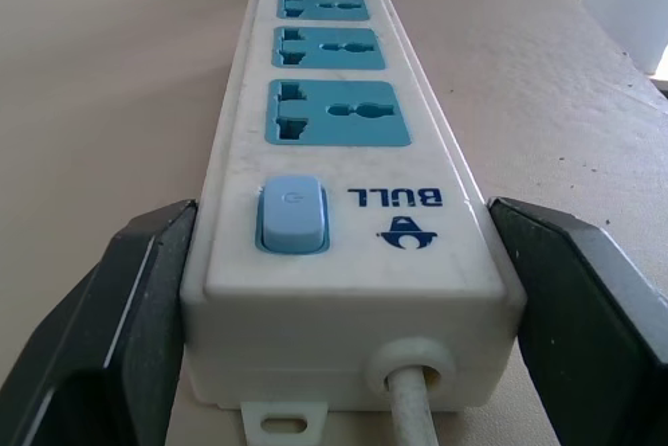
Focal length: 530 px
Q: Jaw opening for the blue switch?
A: 0.4 inches.
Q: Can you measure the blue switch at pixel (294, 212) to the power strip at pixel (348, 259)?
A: 0.5 inches.
